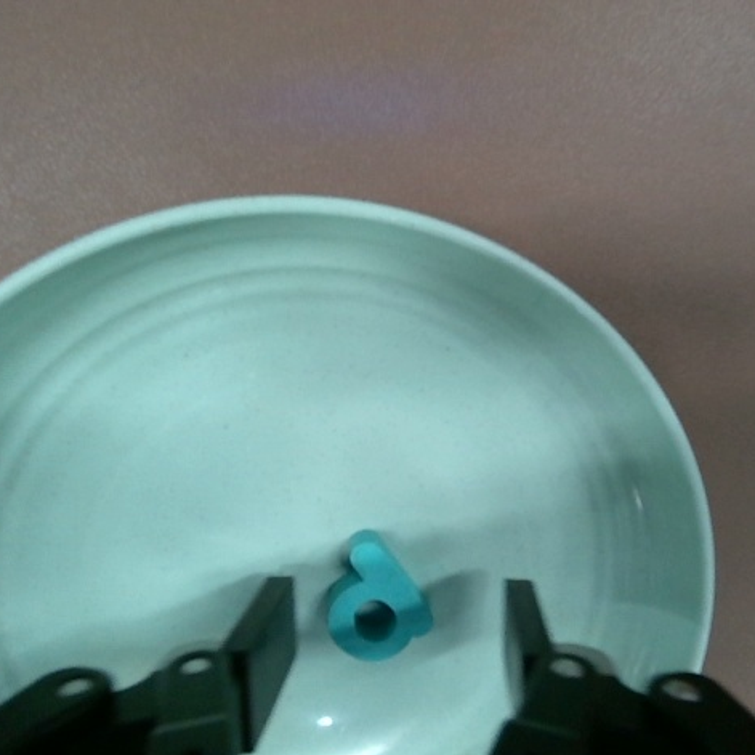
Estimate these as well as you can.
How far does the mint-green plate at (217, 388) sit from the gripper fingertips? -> roughly 75 millimetres
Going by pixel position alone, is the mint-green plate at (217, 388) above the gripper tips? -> yes
